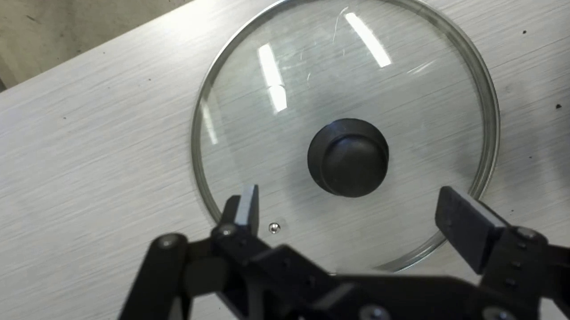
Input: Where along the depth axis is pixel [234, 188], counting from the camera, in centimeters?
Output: 28 centimeters
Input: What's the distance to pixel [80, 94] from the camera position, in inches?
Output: 10 inches
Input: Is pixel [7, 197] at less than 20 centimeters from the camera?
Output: no
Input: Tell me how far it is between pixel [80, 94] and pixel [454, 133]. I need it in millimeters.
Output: 302 millimeters
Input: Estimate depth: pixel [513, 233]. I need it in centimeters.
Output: 12 centimeters
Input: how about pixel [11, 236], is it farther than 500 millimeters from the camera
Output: no
